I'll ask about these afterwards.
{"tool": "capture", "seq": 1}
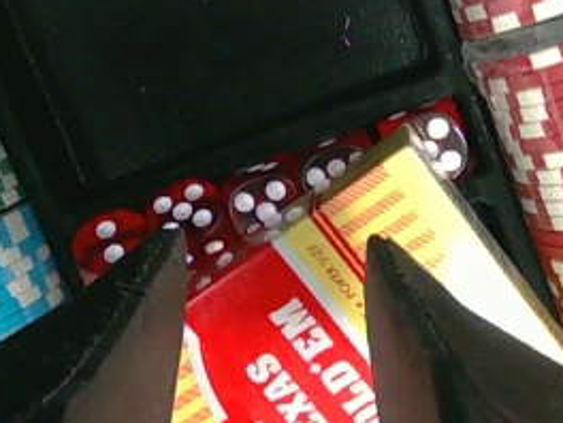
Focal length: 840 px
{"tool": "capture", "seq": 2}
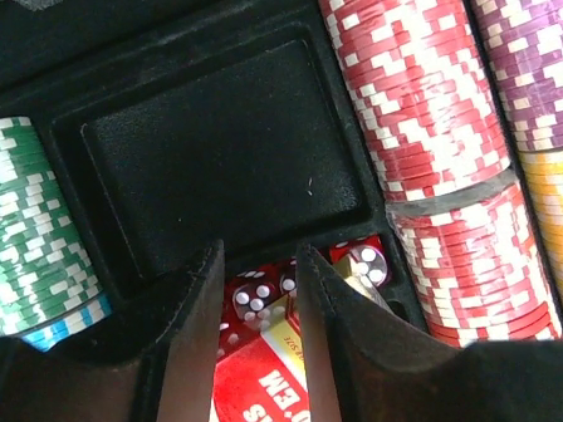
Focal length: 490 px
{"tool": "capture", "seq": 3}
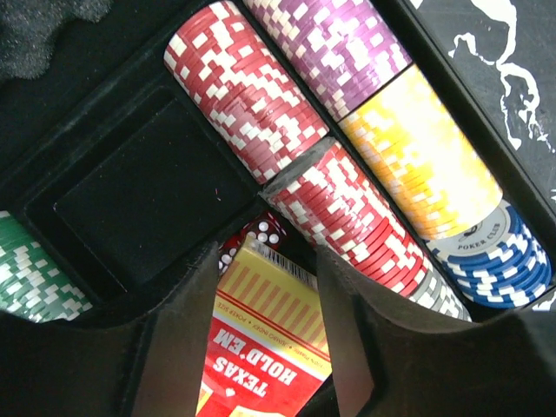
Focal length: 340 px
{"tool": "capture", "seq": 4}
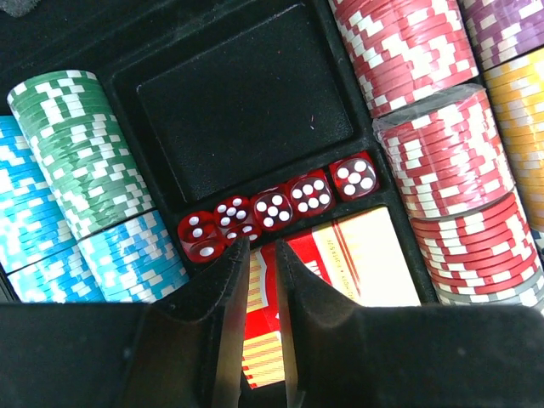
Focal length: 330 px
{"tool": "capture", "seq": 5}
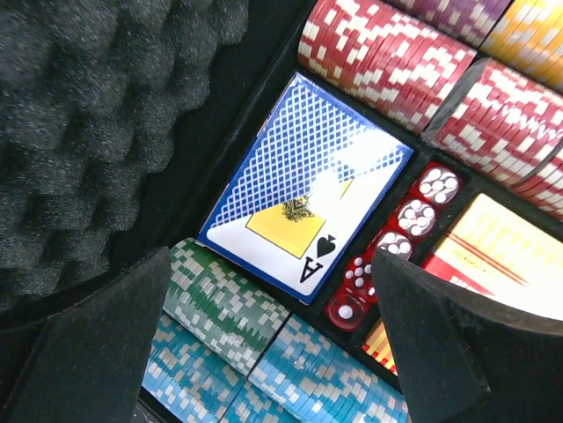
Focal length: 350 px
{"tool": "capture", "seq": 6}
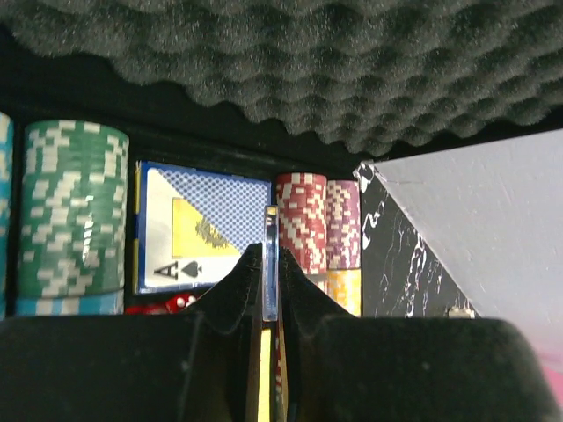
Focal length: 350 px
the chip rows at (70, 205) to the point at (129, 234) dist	0.039 meters
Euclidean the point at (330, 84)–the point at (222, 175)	0.079 meters
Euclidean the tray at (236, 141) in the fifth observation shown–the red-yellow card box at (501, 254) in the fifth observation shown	0.130 meters
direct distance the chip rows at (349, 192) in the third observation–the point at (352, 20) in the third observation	0.066 meters
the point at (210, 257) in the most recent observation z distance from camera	0.195 meters
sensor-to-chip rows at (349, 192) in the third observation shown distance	0.140 meters
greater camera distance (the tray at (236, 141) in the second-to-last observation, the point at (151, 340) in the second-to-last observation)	The tray at (236, 141) in the second-to-last observation
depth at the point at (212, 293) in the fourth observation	0.085 meters
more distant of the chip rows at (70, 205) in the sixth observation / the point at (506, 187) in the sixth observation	The point at (506, 187) in the sixth observation
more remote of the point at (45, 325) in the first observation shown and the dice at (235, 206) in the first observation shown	The dice at (235, 206) in the first observation shown
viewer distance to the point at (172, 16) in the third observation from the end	0.132 meters
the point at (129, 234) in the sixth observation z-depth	0.166 meters
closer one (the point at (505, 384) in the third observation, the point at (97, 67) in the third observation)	The point at (505, 384) in the third observation
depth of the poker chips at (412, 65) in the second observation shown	0.135 meters
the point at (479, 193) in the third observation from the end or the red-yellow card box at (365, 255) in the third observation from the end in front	The point at (479, 193) in the third observation from the end
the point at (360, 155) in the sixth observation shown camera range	0.281 meters
